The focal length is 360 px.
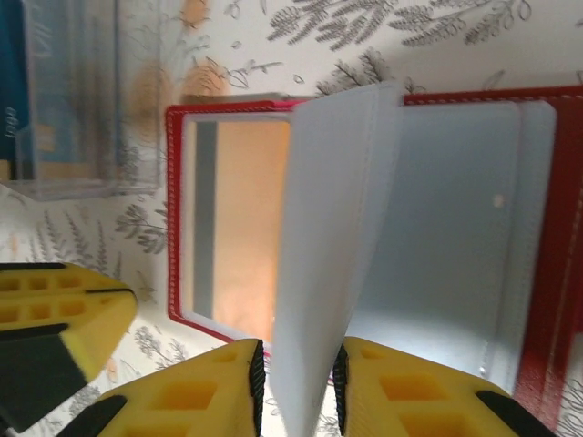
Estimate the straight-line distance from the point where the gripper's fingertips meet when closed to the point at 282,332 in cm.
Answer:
3.5

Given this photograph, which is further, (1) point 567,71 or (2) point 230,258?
(2) point 230,258

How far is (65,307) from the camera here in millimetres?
159

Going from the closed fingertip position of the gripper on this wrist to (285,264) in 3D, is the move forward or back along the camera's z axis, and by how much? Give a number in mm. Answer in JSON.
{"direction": "forward", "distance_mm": 34}

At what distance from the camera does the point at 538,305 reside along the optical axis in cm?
9.9

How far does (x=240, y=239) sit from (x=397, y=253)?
0.210ft

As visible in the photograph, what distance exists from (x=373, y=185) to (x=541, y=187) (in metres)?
0.046

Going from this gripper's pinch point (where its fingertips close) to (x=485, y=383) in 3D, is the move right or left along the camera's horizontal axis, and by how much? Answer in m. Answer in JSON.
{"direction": "right", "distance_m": 0.034}

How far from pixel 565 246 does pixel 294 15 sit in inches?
4.61

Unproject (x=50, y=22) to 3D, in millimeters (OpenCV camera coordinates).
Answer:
(-105, -85, 152)

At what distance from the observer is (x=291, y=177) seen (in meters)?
0.126

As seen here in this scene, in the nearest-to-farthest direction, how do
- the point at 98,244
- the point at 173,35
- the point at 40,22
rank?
the point at 40,22 < the point at 173,35 < the point at 98,244

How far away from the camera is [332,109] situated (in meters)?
0.116

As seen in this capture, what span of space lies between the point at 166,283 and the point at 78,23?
0.448 feet

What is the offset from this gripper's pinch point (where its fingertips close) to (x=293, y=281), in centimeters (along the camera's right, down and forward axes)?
(-0.1, -1.4, 2.8)

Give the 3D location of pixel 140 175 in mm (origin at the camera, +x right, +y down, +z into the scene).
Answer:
(-84, -23, 193)

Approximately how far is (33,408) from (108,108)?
0.154m

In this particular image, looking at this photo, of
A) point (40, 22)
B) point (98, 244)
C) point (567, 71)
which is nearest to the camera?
point (567, 71)

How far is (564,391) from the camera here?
97mm

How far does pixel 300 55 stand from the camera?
0.133 meters

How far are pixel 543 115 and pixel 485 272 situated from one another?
0.046m

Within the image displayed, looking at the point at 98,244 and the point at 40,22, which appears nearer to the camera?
the point at 40,22

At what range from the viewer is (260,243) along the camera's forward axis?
0.143 meters

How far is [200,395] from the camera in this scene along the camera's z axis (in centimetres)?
7.1

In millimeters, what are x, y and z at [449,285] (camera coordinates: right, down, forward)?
(49, 21, 111)

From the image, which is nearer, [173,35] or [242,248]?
[242,248]

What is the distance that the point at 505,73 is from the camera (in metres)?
0.098
